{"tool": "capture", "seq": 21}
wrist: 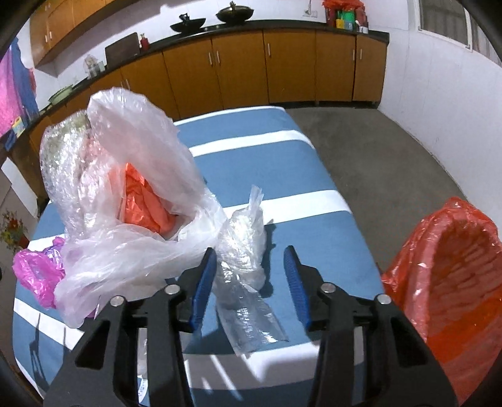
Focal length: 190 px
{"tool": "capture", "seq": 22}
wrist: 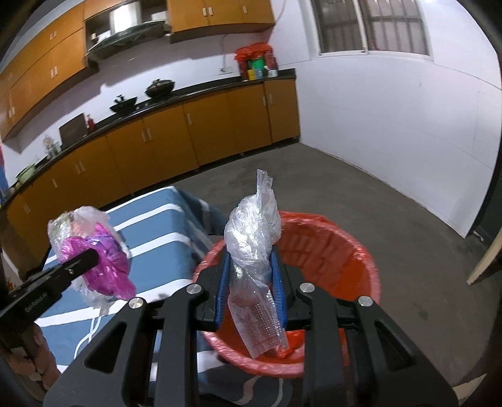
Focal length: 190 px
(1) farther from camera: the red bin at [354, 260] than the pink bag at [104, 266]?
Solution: Yes.
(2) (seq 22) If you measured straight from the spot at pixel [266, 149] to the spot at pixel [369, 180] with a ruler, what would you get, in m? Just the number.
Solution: 1.164
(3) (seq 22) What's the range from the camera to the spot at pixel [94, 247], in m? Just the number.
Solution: 0.141
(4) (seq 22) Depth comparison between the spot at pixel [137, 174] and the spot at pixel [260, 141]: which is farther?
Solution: spot at pixel [260, 141]
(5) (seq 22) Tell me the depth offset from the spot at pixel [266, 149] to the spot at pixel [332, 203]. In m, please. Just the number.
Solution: -0.915
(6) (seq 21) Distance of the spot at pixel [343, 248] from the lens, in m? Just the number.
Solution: 0.142
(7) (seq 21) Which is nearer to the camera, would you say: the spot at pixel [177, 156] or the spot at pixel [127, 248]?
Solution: spot at pixel [127, 248]
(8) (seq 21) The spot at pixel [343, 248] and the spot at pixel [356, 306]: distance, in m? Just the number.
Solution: 0.086
